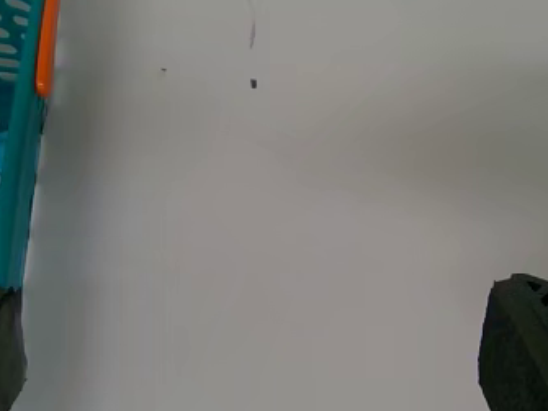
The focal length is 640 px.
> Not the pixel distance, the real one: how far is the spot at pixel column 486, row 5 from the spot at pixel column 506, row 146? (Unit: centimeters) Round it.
11 centimetres.
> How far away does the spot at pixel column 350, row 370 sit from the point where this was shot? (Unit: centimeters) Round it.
37 centimetres.
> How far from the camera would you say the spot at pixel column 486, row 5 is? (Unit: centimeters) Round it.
45 centimetres.
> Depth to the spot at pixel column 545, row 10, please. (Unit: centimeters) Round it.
46 centimetres.
